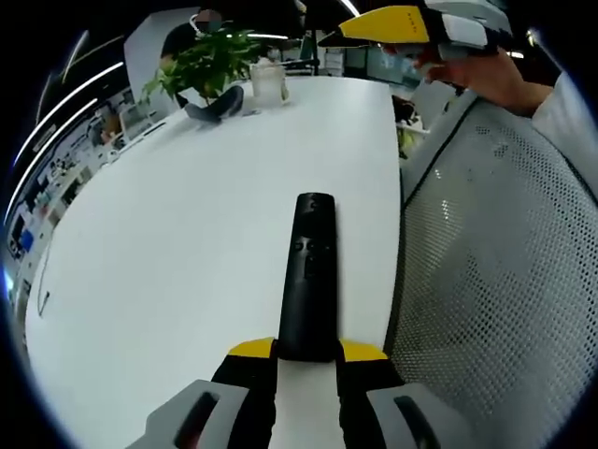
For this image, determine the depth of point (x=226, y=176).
about 25.5 cm
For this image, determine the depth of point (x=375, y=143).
about 30.5 cm
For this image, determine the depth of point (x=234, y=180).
about 24.8 cm
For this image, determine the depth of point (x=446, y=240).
about 14.6 cm
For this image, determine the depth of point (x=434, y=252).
about 15.4 cm
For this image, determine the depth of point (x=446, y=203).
about 15.8 cm
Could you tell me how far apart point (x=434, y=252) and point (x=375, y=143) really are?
about 23.7 cm
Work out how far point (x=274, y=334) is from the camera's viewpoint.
about 13.3 cm
